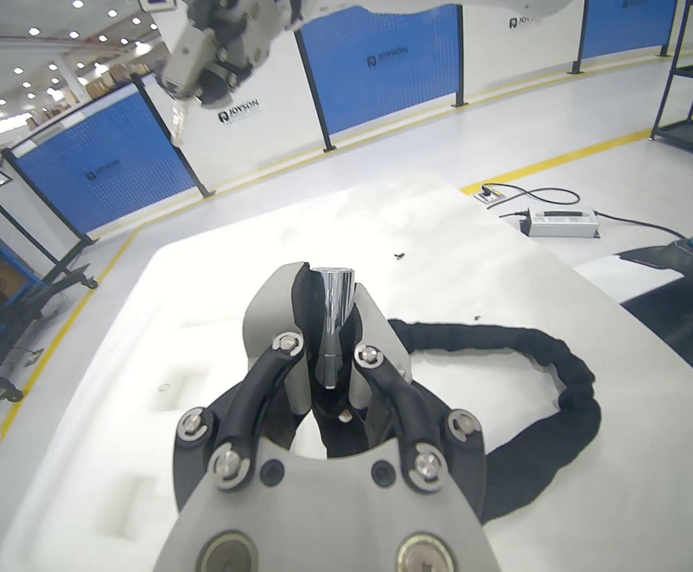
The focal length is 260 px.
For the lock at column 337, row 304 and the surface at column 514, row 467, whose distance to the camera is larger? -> the surface at column 514, row 467
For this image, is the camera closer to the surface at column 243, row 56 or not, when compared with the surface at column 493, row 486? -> nope
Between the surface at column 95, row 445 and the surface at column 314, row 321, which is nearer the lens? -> the surface at column 314, row 321
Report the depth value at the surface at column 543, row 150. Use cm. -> 155.0 centimetres
